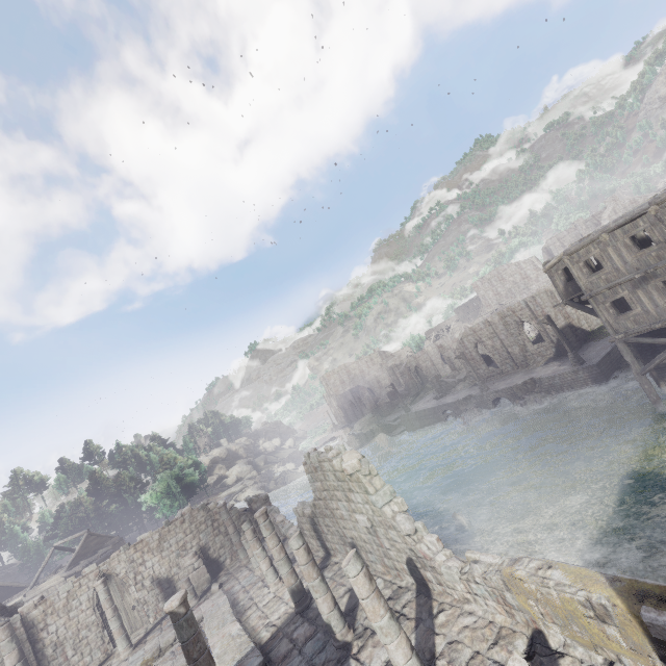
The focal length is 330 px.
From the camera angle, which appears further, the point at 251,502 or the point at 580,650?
the point at 251,502

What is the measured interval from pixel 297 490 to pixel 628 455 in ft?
134

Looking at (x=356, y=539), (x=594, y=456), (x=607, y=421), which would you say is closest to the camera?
(x=356, y=539)

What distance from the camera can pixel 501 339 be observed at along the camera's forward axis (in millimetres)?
37906

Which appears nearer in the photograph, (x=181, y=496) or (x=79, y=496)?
(x=181, y=496)

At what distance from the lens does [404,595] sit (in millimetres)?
10625

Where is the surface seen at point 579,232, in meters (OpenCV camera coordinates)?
(38.87, -15.86, 52.59)

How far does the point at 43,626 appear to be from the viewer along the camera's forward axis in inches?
722

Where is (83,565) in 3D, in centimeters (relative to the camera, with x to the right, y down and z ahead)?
(-2739, 2556, 3659)

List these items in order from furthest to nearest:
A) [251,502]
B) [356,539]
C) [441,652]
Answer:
[251,502], [356,539], [441,652]

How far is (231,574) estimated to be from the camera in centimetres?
2089

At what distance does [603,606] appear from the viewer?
19.5ft

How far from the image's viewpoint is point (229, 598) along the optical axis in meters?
17.5

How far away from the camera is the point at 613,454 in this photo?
17703 mm

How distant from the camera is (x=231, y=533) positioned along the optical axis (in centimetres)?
2156

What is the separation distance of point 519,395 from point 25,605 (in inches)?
1510

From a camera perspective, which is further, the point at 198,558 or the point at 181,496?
the point at 181,496

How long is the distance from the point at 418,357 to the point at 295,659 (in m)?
56.8

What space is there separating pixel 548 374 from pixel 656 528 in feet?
63.1

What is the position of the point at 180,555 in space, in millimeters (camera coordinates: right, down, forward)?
(-9986, 14553, 21812)

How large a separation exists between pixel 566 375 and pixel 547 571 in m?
25.5

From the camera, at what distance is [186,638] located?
855 centimetres

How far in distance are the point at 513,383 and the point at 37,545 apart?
92653 millimetres
